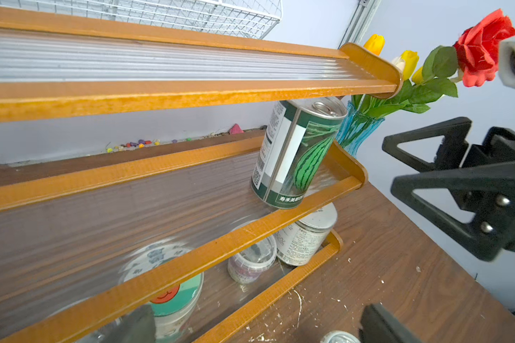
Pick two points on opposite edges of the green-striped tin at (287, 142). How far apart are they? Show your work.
True size ≈ 6.5 cm
Edges: (266, 132), (321, 160)
Size in pixels = √((321 − 266)² + (160 − 132)²) = 62 px
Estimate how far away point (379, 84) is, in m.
0.294
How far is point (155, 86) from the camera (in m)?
0.135
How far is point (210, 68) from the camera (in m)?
0.187
